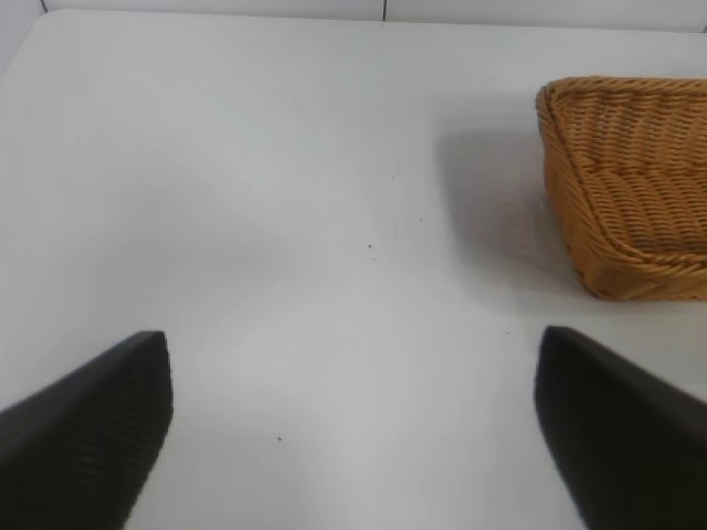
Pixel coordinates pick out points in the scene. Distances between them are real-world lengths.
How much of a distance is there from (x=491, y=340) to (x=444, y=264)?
7.3cm

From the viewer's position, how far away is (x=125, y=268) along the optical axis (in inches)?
17.04

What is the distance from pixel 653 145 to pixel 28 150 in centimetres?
54.7

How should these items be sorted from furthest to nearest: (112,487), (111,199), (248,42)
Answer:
1. (248,42)
2. (111,199)
3. (112,487)

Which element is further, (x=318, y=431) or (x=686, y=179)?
(x=686, y=179)

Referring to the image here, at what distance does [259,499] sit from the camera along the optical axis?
0.335 metres

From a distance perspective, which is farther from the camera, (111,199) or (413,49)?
(413,49)

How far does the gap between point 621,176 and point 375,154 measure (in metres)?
0.218

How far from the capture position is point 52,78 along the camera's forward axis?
567 mm

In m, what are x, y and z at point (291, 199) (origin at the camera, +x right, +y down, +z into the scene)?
(-0.059, -0.044, 0.487)

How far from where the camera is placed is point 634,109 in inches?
18.89

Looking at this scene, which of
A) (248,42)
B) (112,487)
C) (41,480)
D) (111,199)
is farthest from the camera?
(248,42)

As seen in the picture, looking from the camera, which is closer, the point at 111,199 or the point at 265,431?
the point at 265,431

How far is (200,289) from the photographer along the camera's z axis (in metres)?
0.425

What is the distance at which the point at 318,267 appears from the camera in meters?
0.444

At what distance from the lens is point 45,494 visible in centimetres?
7.7

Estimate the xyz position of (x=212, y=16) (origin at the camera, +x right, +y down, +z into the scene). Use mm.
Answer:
(-168, -266, 652)

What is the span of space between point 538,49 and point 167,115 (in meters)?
0.410

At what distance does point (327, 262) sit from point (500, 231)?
0.148m

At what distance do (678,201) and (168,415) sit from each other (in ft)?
1.594

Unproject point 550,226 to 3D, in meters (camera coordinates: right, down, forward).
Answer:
(0.160, -0.020, 0.483)

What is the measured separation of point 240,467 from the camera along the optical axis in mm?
346

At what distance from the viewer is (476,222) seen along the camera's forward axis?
1.581 feet
